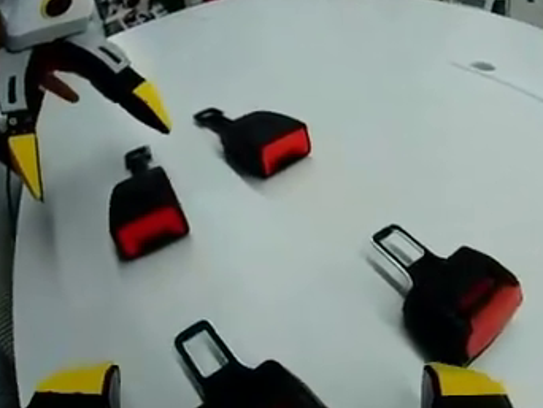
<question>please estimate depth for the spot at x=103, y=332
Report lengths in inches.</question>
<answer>Approximately 6.9 inches.</answer>
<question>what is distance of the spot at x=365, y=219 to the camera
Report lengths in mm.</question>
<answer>Approximately 216 millimeters.</answer>
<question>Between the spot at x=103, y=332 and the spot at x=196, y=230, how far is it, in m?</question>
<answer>Approximately 0.095 meters.</answer>
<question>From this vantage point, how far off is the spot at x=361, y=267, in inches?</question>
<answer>Approximately 7.4 inches.</answer>
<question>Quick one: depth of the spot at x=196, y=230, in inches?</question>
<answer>Approximately 9.2 inches.</answer>
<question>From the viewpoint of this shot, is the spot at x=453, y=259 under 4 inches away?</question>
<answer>No.</answer>
